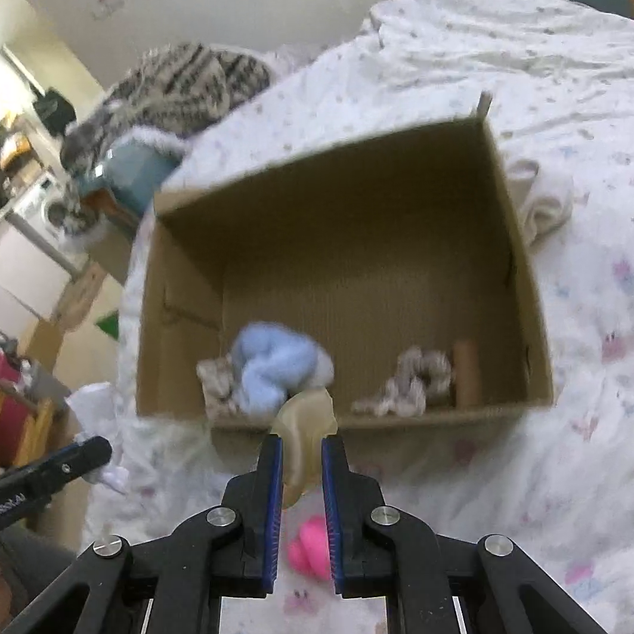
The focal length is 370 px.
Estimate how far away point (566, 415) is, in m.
0.21
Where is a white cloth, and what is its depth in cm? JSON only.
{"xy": [592, 477], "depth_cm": 16.6}
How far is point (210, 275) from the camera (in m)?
0.37
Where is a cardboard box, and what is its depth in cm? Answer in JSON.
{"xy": [383, 246], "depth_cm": 30.8}
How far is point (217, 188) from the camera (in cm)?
26.9
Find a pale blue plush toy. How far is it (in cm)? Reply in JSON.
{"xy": [277, 361], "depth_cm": 25.6}
